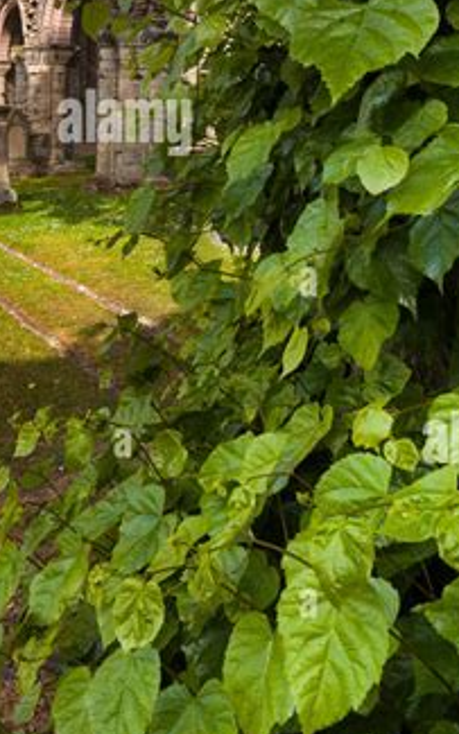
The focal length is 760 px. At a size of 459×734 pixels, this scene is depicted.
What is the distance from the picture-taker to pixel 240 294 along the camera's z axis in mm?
1616

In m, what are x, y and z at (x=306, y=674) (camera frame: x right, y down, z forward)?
(0.08, 0.32, 0.95)

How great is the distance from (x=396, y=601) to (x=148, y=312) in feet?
20.8

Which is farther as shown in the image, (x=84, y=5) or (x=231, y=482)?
(x=84, y=5)

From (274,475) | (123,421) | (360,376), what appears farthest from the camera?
(123,421)

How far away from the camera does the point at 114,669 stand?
1.20 meters

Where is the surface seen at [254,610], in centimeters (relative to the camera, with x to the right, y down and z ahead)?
(3, 33, 121)

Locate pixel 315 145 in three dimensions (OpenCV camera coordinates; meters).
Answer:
(0.14, -0.37, 1.23)

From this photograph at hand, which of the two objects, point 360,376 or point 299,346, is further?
point 360,376

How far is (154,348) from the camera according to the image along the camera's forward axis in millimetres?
1897

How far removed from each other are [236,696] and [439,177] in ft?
2.22

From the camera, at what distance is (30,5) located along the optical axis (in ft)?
55.2

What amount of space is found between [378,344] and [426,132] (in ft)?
0.98

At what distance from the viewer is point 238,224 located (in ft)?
5.02

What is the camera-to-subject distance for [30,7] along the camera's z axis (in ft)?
55.2

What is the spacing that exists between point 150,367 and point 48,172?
1675 cm

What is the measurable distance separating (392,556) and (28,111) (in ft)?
60.3

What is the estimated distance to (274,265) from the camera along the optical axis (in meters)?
1.20

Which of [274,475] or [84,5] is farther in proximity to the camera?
[84,5]

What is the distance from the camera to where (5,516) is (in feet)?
4.96

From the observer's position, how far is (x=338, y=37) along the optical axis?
939 millimetres

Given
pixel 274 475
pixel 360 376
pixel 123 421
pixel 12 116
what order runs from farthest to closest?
pixel 12 116 > pixel 123 421 > pixel 360 376 > pixel 274 475

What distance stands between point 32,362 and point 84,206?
739cm
